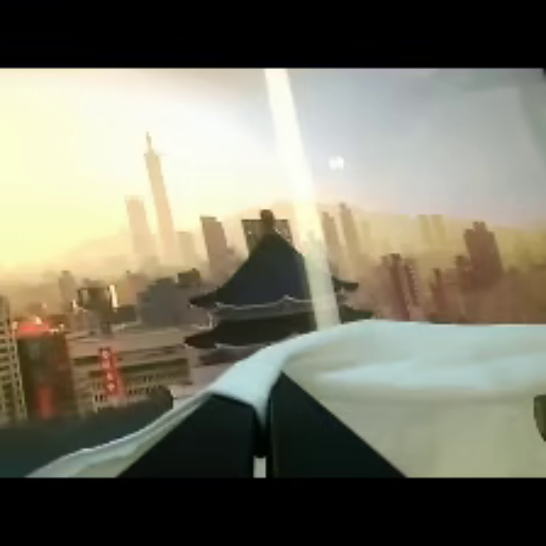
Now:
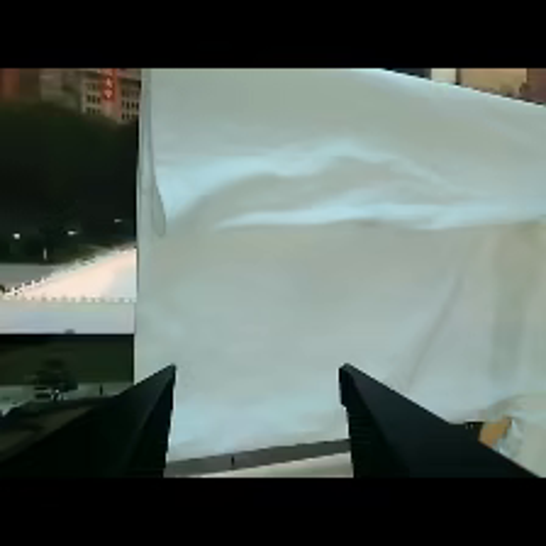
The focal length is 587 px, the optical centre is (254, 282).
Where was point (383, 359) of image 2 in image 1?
out of view
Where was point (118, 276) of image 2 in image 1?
out of view
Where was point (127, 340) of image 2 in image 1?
out of view
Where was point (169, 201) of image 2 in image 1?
out of view
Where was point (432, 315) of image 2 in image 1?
out of view
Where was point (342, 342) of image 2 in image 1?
out of view
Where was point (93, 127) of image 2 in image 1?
out of view
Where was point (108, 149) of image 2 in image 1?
out of view
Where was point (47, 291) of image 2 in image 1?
out of view
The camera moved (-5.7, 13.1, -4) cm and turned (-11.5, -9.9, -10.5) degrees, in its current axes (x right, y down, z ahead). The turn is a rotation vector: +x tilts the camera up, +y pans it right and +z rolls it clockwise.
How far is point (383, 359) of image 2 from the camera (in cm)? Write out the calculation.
In image 1: out of view, so can't triangulate
Estimated depth ≈ 52.0 cm
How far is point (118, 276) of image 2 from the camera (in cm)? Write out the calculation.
In image 1: out of view, so can't triangulate
Estimated depth ≈ 42.0 cm
